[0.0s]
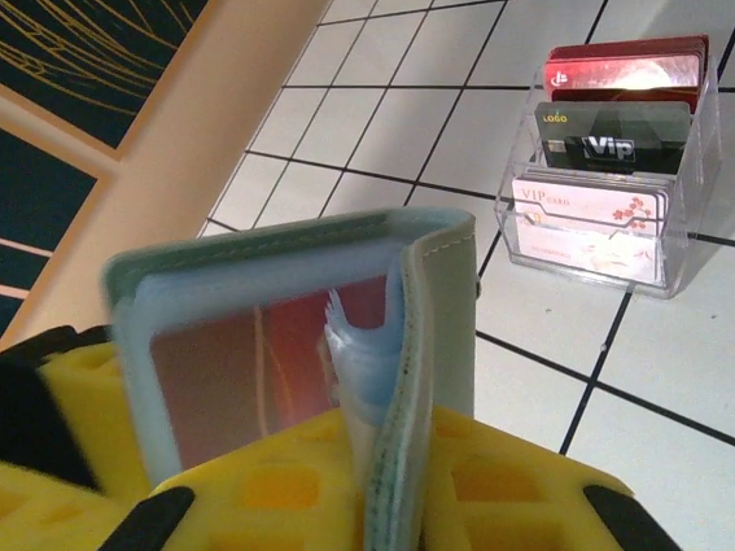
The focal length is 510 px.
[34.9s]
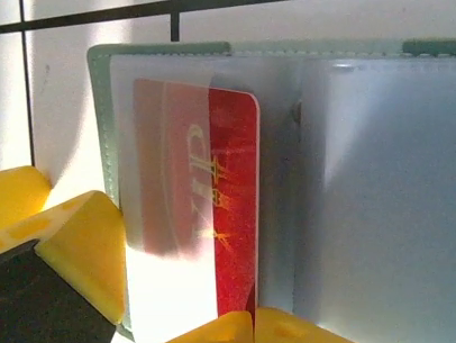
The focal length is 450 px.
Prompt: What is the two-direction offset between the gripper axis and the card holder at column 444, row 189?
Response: 3.4 centimetres to the right; 3.4 centimetres up

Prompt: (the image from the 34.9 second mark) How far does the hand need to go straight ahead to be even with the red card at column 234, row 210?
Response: 1.9 centimetres

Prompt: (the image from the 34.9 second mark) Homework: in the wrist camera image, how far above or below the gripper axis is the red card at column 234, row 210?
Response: 1.9 centimetres up

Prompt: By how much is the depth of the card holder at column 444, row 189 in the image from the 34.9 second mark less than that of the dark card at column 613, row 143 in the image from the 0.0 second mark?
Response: 21.6 centimetres

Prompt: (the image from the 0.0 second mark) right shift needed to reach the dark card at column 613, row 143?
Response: yes

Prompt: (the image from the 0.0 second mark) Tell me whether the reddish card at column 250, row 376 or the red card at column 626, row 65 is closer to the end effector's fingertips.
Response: the reddish card

